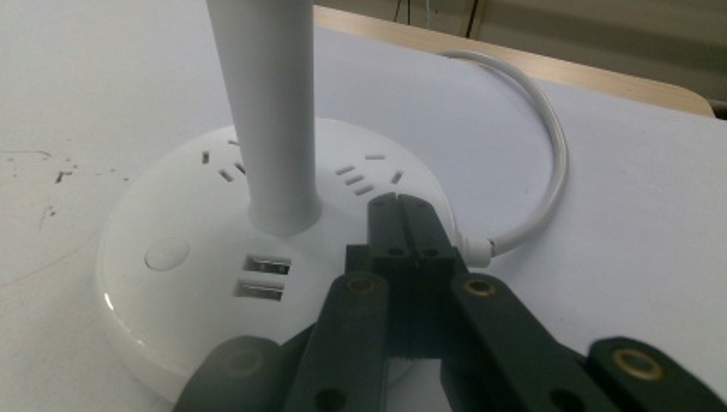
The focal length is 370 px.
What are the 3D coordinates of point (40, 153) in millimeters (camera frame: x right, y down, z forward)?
(-160, -26, 183)

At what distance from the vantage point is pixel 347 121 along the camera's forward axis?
0.22 m

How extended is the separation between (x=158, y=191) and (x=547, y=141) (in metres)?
0.20

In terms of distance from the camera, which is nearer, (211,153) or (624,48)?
(211,153)

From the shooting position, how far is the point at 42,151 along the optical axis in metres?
0.18

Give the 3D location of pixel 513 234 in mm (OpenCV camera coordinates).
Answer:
(57, 11, 140)

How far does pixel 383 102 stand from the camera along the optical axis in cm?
23.7

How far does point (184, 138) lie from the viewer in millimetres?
198

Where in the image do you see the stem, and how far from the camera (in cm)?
(264, 110), 9.0 cm

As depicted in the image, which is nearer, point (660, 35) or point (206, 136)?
point (206, 136)

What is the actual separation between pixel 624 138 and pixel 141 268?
0.26m

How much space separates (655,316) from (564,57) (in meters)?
1.36

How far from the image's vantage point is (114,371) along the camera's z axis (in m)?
0.11

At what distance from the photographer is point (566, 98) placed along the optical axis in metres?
0.25

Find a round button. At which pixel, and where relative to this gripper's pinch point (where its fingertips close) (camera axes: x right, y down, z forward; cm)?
(167, 254), offset (-6.6, 0.8, -0.3)

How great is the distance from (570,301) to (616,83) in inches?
10.61

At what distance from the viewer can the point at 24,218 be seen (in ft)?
0.50

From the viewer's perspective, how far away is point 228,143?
0.15m

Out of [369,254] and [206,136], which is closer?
[369,254]
